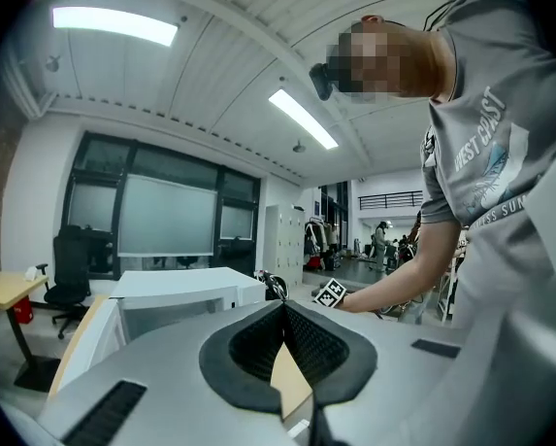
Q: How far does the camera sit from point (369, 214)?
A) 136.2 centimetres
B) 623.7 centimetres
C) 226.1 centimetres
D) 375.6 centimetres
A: B
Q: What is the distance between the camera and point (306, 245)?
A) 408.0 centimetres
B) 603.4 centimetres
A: A
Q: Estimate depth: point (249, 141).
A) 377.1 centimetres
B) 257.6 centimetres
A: B
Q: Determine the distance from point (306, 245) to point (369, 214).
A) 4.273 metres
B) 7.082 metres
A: A
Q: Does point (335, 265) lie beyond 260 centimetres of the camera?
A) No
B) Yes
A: B
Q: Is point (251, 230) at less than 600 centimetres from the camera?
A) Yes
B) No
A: A
